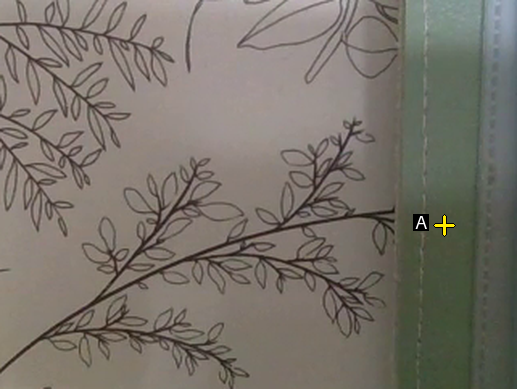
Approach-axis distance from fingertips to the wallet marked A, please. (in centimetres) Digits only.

0.8

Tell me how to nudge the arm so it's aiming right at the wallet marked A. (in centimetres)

2.6 to the right, then 1.8 up

